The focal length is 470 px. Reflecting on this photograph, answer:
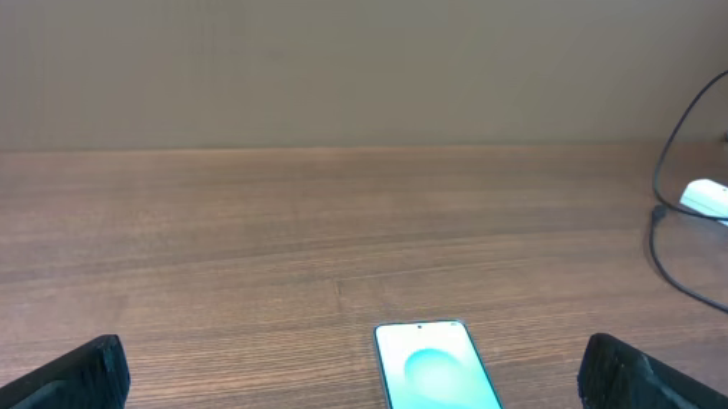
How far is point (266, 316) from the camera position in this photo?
35.2 centimetres

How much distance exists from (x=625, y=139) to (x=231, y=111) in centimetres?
61.7

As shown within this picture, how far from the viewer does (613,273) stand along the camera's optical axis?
43.5 centimetres

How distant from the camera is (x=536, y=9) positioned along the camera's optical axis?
61.3 centimetres

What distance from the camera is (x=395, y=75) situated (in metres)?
0.616

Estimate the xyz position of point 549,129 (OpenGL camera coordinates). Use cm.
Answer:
(28.4, 11.5, -71.4)

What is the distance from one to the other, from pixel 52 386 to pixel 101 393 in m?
0.015

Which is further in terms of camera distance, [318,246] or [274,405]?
[318,246]

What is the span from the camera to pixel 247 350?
12.68 inches

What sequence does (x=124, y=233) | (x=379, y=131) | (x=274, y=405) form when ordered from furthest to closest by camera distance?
1. (x=379, y=131)
2. (x=124, y=233)
3. (x=274, y=405)

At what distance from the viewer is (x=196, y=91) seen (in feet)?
1.868

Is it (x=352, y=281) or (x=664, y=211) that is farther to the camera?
(x=664, y=211)

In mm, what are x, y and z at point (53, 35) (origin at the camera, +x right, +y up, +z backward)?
(-345, 188, -503)

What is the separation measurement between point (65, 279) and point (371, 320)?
9.73 inches

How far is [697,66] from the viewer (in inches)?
28.17

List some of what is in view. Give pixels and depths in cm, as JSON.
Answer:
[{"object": "phone", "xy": [442, 381], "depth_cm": 30.4}]

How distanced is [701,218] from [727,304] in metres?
0.168

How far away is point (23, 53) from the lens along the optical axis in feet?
1.657
